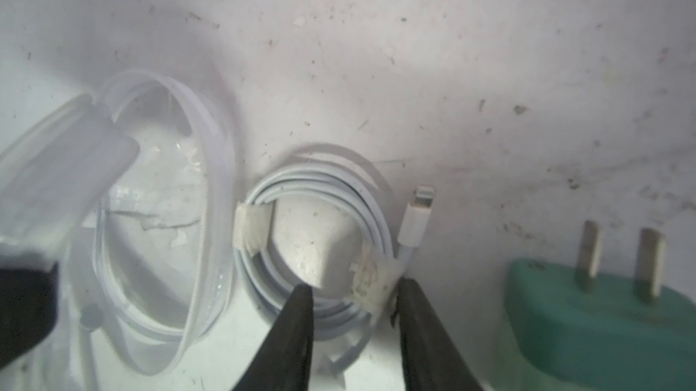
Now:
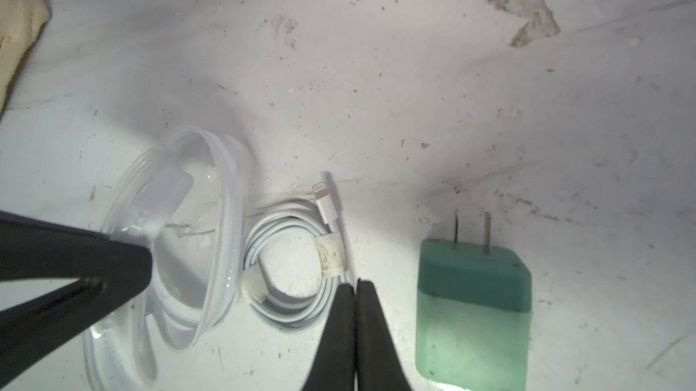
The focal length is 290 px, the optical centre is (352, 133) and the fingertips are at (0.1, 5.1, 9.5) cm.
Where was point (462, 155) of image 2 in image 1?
[587, 127]
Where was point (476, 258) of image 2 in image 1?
[634, 312]
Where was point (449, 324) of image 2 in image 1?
out of view
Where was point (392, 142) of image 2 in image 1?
[463, 104]
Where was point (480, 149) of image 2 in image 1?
[620, 117]
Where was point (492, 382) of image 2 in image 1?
out of view
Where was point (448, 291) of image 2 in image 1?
[590, 374]
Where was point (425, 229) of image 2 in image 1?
[514, 243]
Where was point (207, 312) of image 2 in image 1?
[192, 329]
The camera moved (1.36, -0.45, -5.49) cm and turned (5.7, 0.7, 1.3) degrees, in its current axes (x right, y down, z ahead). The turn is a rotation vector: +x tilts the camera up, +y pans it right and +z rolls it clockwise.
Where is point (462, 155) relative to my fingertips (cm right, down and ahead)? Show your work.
Match in image 1: (587, 127)
Lens distortion: small
With the camera's turn undone = (587, 127) rotated by (-5.7, -0.7, -1.3) degrees = (582, 151)
Parallax in x = 582 - 462 = 120 px
Pixels from centre = 582 - 352 = 230 px
Depth = (focal length * move right - pixels from centre * move ahead) / parallax = (290 * 1.36 - 230 * (-5.49)) / 120 = (394.4 - (-1262.7)) / 120 = 1657.1 / 120 = 13.8 cm
Right of the camera = (x - centre x) * depth / focal length = (462 - 352) * 13.8 / 290 = 5.2 cm
Down from the camera = (y - centre y) * depth / focal length = (155 - 133) * 13.8 / 290 = 1.0 cm
From the fingertips = (right, down, depth) - fingertips = (5.2, 1.0, 13.8) - (0.1, 5.1, 9.5) = (5.1, -4.1, 4.3) cm
If I closed now, would that point be between the fingertips? no
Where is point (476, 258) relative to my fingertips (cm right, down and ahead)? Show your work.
Match in image 1: (634, 312)
Lens distortion: small
With the camera's turn undone = (634, 312) rotated by (-5.7, -0.7, -1.3) degrees = (651, 345)
Parallax in x = 651 - 476 = 175 px
Pixels from centre = 651 - 352 = 299 px
Depth = (focal length * move right - pixels from centre * move ahead) / parallax = (290 * 1.36 - 299 * (-5.49)) / 175 = (394.4 - (-1641.51)) / 175 = 2035.91 / 175 = 11.6 cm
Right of the camera: about 5.0 cm
Down from the camera: about 4.7 cm
From the fingertips = (right, down, depth) - fingertips = (5.0, 4.7, 11.6) - (0.1, 5.1, 9.5) = (4.9, -0.4, 2.1) cm
If I closed now, would that point be between the fingertips? no
